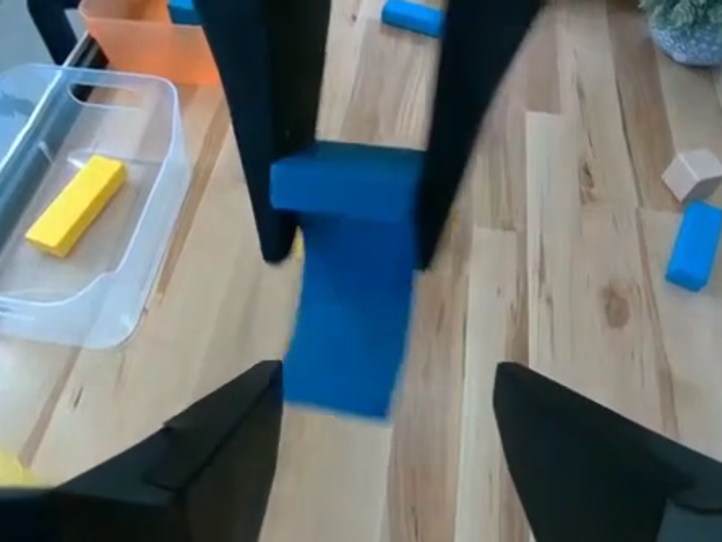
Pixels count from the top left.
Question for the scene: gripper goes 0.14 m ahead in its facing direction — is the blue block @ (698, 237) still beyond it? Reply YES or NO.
YES.
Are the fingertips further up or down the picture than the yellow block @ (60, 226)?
Down.
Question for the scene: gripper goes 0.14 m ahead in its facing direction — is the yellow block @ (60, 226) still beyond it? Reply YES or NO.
YES.
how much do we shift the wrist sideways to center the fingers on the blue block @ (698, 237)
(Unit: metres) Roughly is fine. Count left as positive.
-0.26
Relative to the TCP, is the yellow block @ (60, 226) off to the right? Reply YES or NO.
NO.
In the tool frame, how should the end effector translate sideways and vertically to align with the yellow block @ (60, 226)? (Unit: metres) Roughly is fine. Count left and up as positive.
0.23, -0.03
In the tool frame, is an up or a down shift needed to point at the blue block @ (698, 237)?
down
